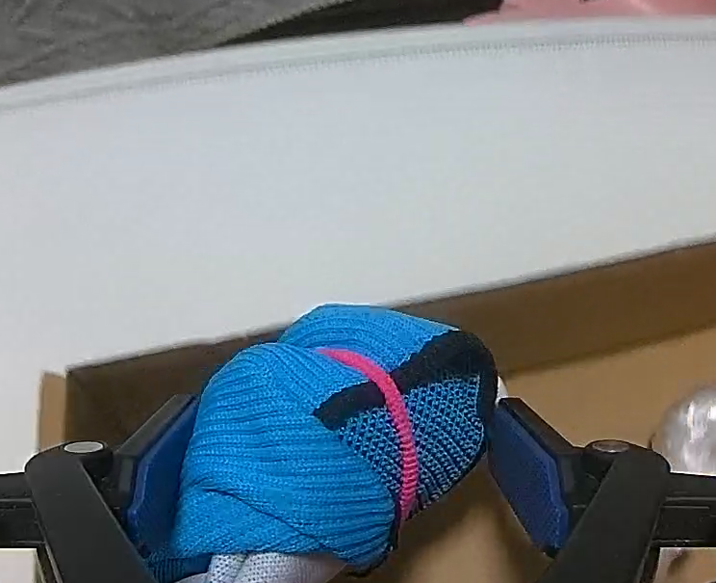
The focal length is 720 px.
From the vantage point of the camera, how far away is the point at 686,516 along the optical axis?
0.295 ft

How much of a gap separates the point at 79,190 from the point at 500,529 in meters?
0.207

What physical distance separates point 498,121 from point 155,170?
143 mm

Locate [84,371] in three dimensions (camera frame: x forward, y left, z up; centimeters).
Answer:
(17.3, 6.9, -2.1)

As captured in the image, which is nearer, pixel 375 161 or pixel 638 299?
pixel 638 299

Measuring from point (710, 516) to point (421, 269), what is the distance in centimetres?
16.8

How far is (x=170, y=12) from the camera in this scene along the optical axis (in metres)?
0.905

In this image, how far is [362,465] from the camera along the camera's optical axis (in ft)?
0.399

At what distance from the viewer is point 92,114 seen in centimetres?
30.6

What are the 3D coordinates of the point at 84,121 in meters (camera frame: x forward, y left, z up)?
(0.303, 0.124, 0.075)

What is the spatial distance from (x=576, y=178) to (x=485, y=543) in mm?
149

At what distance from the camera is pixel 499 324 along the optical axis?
0.195 meters

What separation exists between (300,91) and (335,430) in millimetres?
218

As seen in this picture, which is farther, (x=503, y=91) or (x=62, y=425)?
(x=503, y=91)

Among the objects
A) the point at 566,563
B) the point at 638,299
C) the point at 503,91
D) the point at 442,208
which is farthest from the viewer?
the point at 503,91

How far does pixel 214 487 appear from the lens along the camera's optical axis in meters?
0.119

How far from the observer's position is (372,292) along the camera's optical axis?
244 millimetres

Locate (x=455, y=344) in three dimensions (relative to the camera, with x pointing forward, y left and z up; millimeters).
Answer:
(142, -19, -11)

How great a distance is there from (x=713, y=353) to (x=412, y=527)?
114 mm

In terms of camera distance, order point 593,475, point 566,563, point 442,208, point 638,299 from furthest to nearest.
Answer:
point 442,208, point 638,299, point 593,475, point 566,563

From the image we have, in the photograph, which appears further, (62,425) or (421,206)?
(421,206)

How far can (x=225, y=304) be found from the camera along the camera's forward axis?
0.800 ft

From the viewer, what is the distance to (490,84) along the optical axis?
30.6cm
